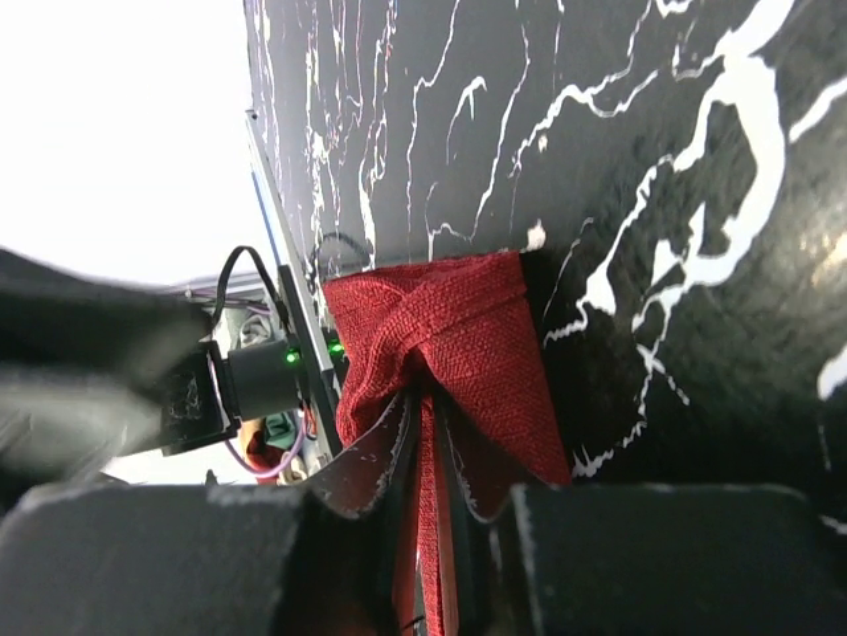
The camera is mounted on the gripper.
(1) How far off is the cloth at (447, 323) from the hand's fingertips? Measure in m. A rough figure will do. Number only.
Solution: 0.05
